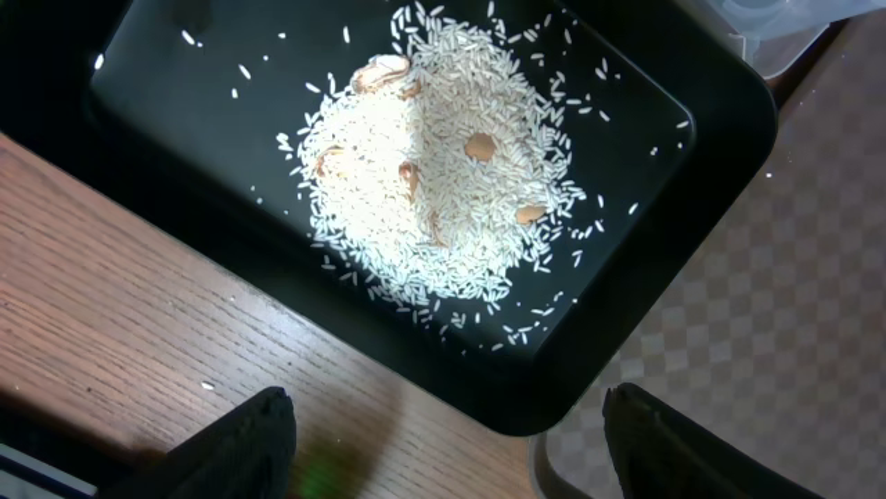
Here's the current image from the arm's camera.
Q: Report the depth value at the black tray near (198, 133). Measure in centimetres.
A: 20.5 cm.
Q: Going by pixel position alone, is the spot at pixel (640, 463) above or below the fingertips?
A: Below.
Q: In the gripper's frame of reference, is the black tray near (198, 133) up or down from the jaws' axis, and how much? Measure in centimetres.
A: 3.0 cm up.
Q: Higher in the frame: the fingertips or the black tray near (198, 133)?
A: The black tray near (198, 133).
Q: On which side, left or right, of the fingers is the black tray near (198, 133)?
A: Left.
